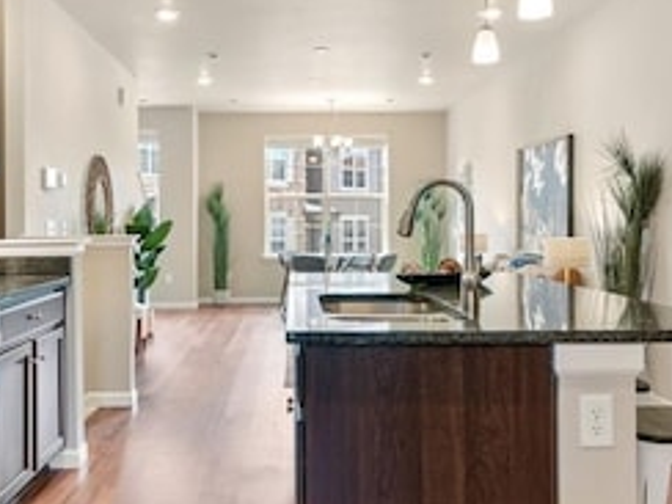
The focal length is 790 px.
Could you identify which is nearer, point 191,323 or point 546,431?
point 546,431

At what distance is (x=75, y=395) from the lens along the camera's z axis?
153 inches

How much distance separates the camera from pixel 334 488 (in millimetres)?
1972

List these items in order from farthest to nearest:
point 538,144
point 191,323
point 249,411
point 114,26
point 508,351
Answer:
point 191,323
point 538,144
point 114,26
point 249,411
point 508,351

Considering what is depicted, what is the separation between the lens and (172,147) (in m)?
10.8

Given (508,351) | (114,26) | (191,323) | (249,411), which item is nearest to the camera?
(508,351)

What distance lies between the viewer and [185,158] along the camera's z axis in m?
10.9

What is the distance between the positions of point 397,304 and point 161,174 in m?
8.45

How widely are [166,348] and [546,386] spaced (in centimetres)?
603

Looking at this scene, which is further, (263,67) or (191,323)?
(191,323)

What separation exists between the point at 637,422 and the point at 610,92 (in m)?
4.11

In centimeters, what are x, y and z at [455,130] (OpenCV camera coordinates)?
(163, -170, 1111)

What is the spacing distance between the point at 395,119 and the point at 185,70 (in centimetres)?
466

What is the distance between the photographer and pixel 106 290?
4.86m

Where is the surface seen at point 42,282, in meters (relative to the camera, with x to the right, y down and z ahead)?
(-1.33, 0.13, 3.50)

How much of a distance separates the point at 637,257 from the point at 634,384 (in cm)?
322

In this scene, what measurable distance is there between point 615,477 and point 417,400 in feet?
1.68

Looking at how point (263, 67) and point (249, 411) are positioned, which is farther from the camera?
point (263, 67)

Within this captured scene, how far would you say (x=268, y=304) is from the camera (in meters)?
11.4

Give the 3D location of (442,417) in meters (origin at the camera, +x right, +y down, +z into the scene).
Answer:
(0.25, 0.40, 1.97)

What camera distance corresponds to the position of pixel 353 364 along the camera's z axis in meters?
1.95

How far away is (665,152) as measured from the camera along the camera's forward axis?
4.88 m

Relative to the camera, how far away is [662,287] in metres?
4.95
